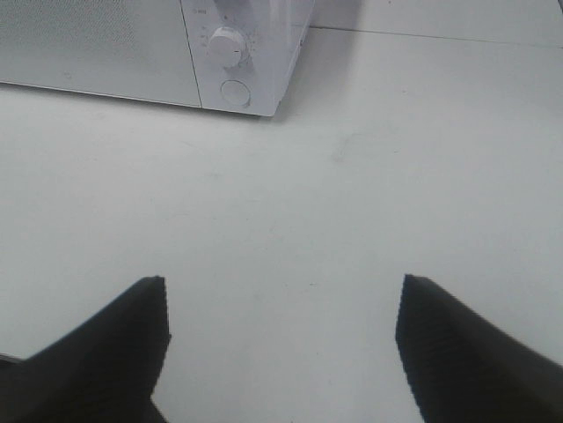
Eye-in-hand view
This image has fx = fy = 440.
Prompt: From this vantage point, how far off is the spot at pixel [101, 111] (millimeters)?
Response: ~570 millimeters.

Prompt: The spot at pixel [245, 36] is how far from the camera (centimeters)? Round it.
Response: ~46 centimeters.

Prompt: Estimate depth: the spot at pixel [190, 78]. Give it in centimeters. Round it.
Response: ~51 centimeters.

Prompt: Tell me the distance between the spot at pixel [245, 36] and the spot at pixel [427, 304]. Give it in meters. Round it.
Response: ~0.41 meters.

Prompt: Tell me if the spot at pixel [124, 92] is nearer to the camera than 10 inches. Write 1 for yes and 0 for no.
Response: 0

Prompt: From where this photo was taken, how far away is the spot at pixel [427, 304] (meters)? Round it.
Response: ~0.10 meters.

